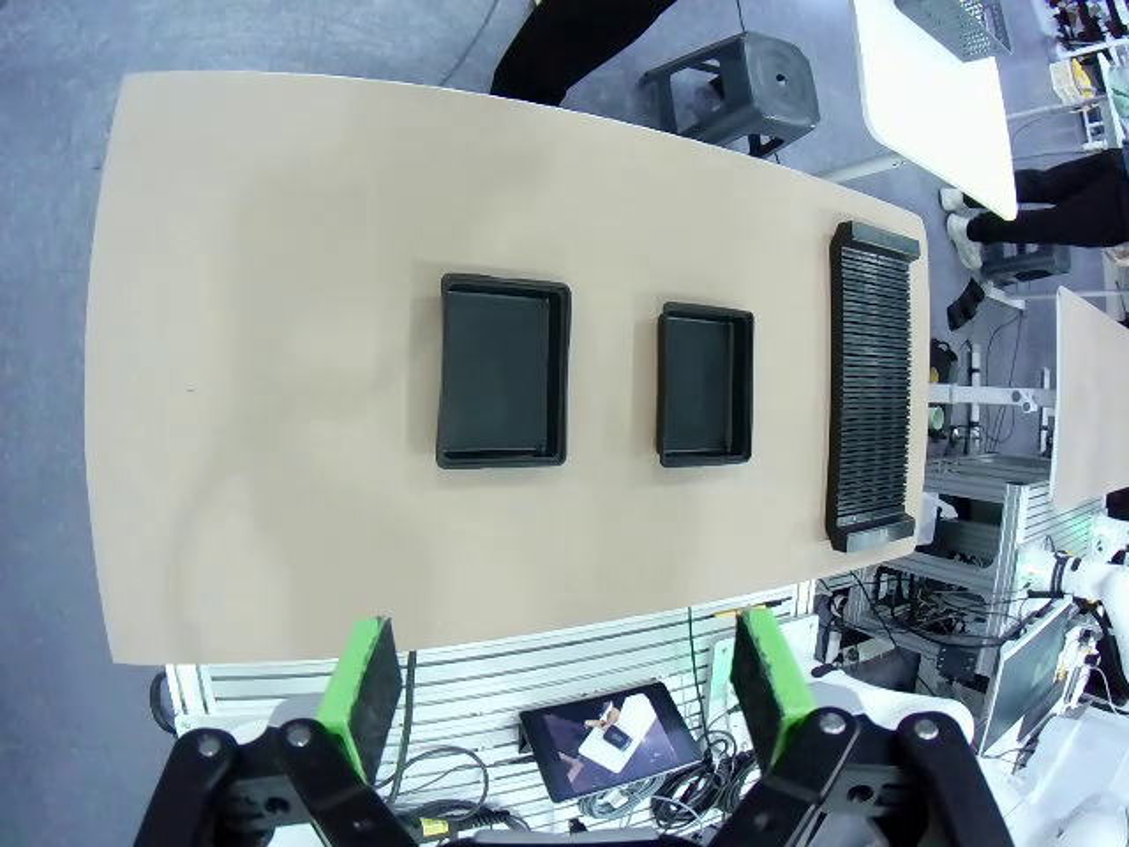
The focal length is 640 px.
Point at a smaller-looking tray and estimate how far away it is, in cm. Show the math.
Pixel: (702, 339)
Opposite edges: (703, 465), (706, 308)
Span in pixels = √((706 - 703)² + (465 - 308)²) = 157 px
Actual span ≈ 18.8 cm
Depth = focal length × actual span / span in pixels = 640 × 18.8 / 157 = 76.6 cm
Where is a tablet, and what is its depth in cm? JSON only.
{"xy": [613, 740], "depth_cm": 84.4}
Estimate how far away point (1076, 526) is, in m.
1.790
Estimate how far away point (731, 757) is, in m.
0.989
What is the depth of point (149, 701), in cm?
122.4
